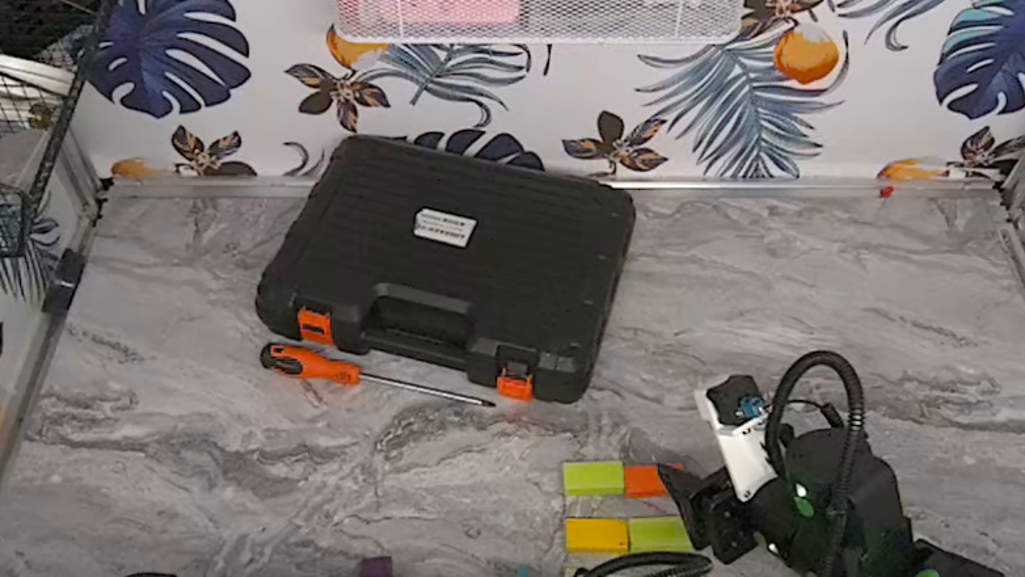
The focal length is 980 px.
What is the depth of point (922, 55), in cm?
112.5
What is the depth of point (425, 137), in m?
1.240
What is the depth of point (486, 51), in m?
1.131
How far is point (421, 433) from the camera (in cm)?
102.2
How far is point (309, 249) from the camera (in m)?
1.079
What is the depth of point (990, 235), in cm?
120.2
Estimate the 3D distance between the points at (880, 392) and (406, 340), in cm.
51.5
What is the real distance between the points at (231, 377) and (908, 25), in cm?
84.5
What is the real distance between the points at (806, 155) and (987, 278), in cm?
26.6
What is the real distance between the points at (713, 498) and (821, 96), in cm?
62.4
